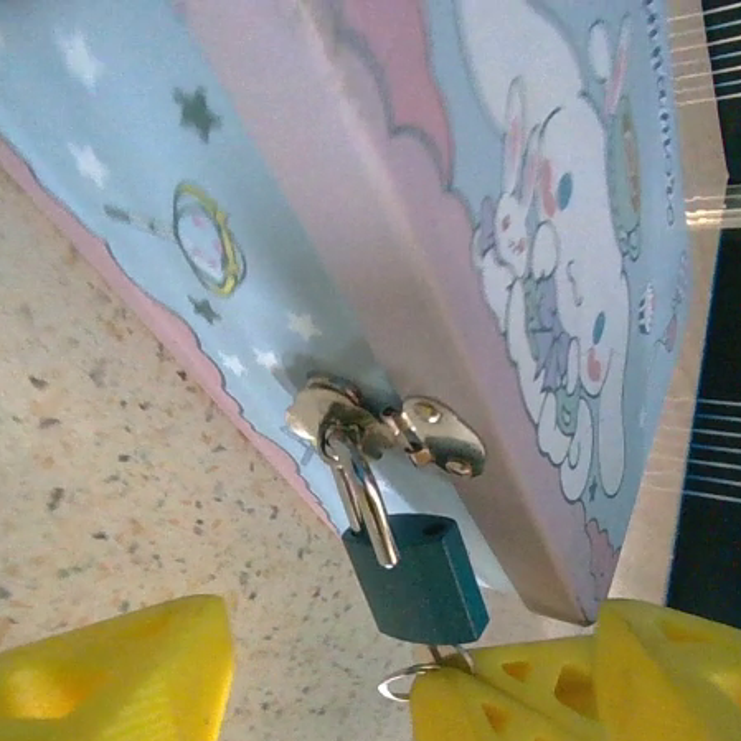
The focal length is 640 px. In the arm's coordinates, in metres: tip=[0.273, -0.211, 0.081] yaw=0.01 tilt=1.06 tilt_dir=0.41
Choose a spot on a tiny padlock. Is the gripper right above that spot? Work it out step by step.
Tiny padlock: at (426, 601)
Spot straight below the gripper: (117, 540)
Error right in the image ≈ 0.027 m
Error up in the image ≈ -0.010 m
Image right, in the arm's axes = (cos(yaw), sin(yaw)) = (cos(0.01), sin(0.01)) = (1.000, 0.010)
Image up, in the arm's axes = (-sin(yaw), cos(yaw)) = (-0.010, 1.000)
Move = error right × image right + error up × image up = 0.027 × (1.000, 0.010) + (-0.010) × (-0.010, 1.000) = (0.027, -0.010) m
Target = tip + move = (0.273, -0.211) + (0.027, -0.010) = (0.300, -0.221) m
Distance to move = √(0.027² + (-0.010)²) = 0.029 m
Lined up (within 0.02 m)? 0.029 ≥ 0.02, so no
